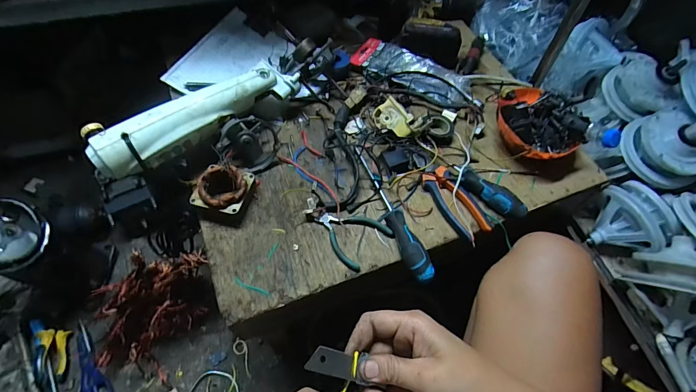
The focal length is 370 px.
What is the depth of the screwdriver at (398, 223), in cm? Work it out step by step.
Edge pixels: (353, 148), (432, 279)
Physical size across the view ~ 23.4 cm
Apparent size = sqrt((432 - 353)**2 + (279 - 148)**2) = 153 px
Depth = focal length * physical size / apparent size = 370 * 23.4 / 153 = 56.6 cm
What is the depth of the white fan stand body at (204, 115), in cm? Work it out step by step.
Edge pixels: (93, 166), (297, 74)
Physical size across the view ~ 34.7 cm
Apparent size = sqrt((297 - 93)**2 + (166 - 74)**2) = 224 px
Depth = focal length * physical size / apparent size = 370 * 34.7 / 224 = 57.3 cm
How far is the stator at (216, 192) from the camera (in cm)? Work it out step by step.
Edge pixels: (232, 165), (210, 221)
Physical size across the view ~ 9.1 cm
Apparent size = sqrt((232 - 210)**2 + (221 - 165)**2) = 60 px
Depth = focal length * physical size / apparent size = 370 * 9.1 / 60 = 56.1 cm
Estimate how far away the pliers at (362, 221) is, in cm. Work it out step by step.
Edge pixels: (314, 221), (358, 264)
Physical size across the view ~ 9.1 cm
Apparent size = sqrt((358 - 314)**2 + (264 - 221)**2) = 62 px
Depth = focal length * physical size / apparent size = 370 * 9.1 / 62 = 54.3 cm
